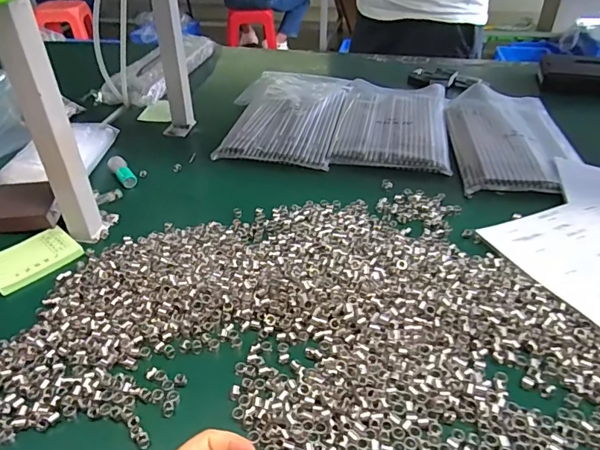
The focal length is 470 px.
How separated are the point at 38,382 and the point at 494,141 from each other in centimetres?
70.1

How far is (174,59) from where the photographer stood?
78.3cm

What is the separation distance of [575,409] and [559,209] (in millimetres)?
306

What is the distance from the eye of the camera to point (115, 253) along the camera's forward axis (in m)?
0.55

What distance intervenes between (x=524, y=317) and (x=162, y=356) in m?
0.35

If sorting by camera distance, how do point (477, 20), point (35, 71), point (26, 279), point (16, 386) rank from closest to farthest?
point (16, 386), point (35, 71), point (26, 279), point (477, 20)

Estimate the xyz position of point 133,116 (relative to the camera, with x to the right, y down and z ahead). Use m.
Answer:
(-0.324, -0.210, 0.910)

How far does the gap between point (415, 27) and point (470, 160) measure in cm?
80.5

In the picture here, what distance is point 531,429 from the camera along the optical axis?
1.237 feet

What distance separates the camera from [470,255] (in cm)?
54.5

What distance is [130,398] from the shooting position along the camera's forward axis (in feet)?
1.32

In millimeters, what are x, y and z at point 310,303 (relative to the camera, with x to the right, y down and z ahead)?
(10, 79, 472)

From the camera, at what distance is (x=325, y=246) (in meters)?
0.57

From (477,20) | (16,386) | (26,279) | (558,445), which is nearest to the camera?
(558,445)

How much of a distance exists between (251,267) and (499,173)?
1.314 feet

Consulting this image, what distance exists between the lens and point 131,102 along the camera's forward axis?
0.93m

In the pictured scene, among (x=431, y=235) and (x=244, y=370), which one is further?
(x=431, y=235)

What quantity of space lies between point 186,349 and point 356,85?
0.70 meters

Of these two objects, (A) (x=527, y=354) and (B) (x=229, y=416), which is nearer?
(B) (x=229, y=416)

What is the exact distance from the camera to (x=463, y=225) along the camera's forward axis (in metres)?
0.61

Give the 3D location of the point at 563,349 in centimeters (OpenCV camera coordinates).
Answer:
(24.2, 11.4, 43.9)

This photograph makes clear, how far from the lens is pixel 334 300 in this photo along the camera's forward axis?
0.47 meters

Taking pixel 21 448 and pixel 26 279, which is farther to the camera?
pixel 26 279
